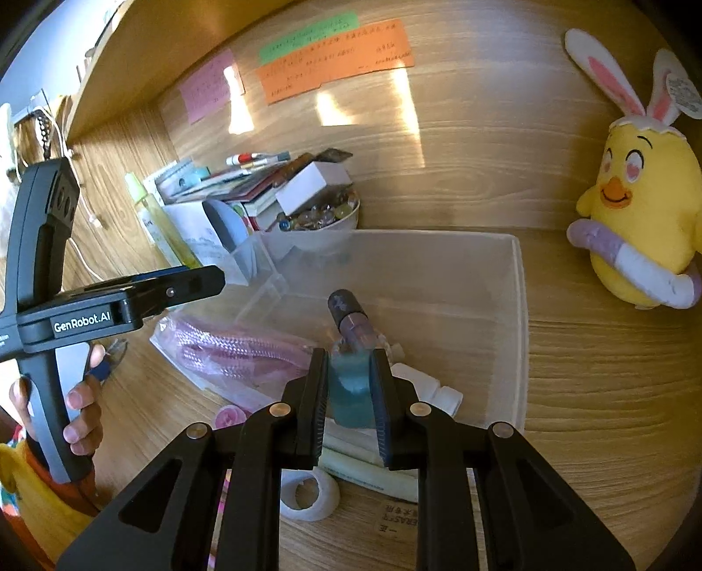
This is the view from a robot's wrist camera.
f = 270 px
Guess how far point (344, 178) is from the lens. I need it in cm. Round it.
32
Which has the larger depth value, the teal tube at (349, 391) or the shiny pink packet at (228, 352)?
shiny pink packet
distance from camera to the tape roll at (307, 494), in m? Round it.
0.14
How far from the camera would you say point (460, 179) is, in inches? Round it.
11
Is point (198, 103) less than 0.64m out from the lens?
Yes.
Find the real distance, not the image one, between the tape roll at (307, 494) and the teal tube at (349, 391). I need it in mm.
96
